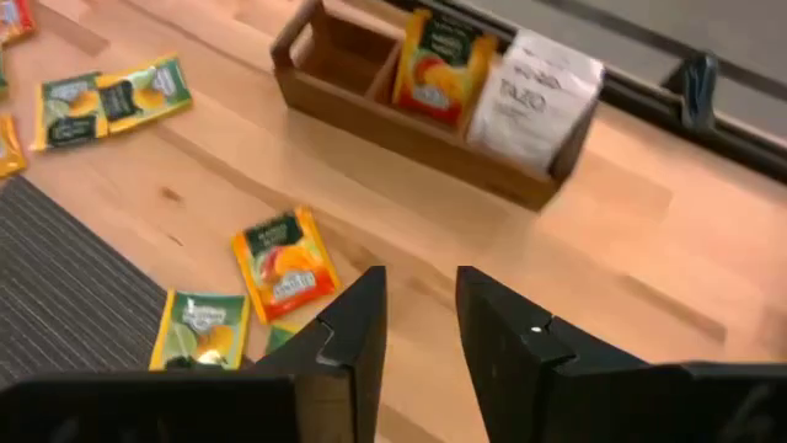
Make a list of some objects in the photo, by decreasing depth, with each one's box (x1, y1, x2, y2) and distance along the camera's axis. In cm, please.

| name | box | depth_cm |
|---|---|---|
| brown wooden box | [272, 0, 594, 209] | 37.1 |
| green yellow tea packet | [97, 55, 192, 133] | 37.0 |
| green yellow tea packet | [33, 73, 108, 151] | 36.3 |
| orange tea packet | [232, 207, 339, 324] | 31.1 |
| orange tea packet | [394, 9, 498, 126] | 31.0 |
| dark gray ribbed mat | [0, 177, 165, 388] | 30.4 |
| green yellow tea packet | [150, 290, 250, 370] | 29.2 |
| white tea packet | [467, 30, 604, 172] | 28.3 |

